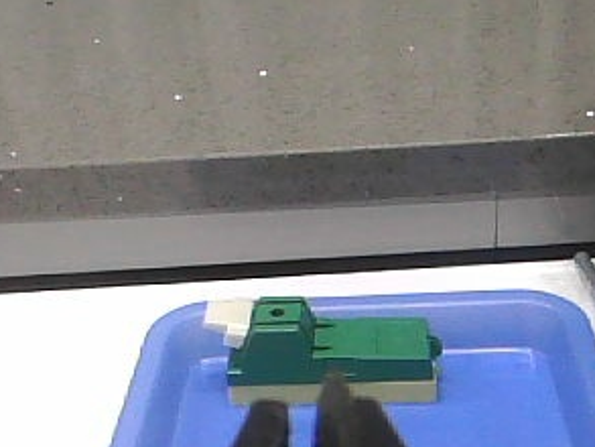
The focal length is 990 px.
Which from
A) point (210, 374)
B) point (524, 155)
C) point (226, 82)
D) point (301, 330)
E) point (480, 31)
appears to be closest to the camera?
point (301, 330)

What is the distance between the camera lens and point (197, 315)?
60.2 centimetres

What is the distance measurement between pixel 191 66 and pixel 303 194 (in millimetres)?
205

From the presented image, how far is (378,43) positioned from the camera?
2.724ft

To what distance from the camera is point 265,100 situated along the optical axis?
0.738 metres

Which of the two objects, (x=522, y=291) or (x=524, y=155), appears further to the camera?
(x=524, y=155)

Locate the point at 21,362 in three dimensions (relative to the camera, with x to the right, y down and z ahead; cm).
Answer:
(-17.3, 8.7, 62.7)

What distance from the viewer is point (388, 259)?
69.5 centimetres

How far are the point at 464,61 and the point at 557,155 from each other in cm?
15.7

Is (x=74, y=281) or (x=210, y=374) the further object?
(x=74, y=281)

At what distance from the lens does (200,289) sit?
691 millimetres

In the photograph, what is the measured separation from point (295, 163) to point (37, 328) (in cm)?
20.2

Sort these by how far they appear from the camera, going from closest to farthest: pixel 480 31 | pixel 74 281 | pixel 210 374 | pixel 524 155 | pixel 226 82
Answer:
pixel 210 374
pixel 524 155
pixel 74 281
pixel 226 82
pixel 480 31

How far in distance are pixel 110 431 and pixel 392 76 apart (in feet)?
1.156

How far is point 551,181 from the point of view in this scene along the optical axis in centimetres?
65.9

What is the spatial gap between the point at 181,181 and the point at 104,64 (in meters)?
0.213

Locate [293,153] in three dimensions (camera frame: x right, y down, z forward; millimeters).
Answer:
(-3, -46, 652)

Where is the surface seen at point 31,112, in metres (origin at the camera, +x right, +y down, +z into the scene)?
(-0.197, -0.082, 0.746)

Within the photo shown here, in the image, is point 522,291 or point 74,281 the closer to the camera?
point 522,291

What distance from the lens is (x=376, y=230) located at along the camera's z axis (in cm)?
68.4

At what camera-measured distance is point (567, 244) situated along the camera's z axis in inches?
27.04

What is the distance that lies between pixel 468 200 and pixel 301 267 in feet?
0.411

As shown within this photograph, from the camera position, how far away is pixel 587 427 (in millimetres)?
505
